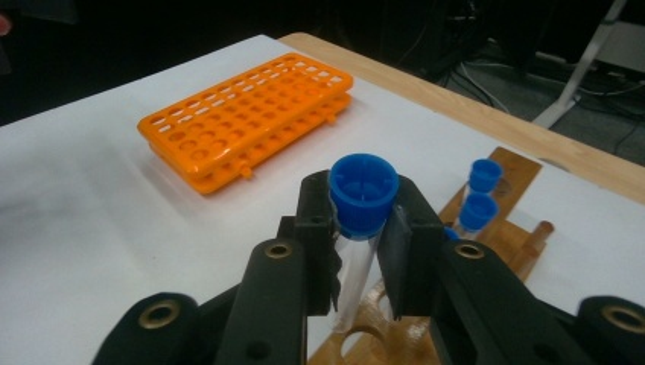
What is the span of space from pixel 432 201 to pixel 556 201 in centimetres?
12.3

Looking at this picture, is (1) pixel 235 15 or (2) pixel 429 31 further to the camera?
(2) pixel 429 31

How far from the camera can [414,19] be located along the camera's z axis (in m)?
1.45

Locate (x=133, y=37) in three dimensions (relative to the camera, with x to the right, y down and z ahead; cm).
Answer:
(-54.8, -42.1, 95.3)

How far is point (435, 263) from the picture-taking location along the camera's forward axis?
2.94 inches

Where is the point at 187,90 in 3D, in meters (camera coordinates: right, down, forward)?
(-0.208, -0.142, 0.511)

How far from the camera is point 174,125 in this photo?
1.187 feet

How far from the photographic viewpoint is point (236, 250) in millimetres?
302

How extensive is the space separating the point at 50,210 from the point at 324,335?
31.3 cm

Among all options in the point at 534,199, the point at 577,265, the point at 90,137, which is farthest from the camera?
the point at 90,137

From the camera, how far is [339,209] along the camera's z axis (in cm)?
8.6

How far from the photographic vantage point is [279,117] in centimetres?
36.7

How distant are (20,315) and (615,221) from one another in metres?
0.53

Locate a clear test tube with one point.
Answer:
[356, 282]

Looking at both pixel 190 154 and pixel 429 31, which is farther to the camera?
pixel 429 31

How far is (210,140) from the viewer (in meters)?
0.34

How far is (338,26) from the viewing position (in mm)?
1616

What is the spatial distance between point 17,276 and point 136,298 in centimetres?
11.8
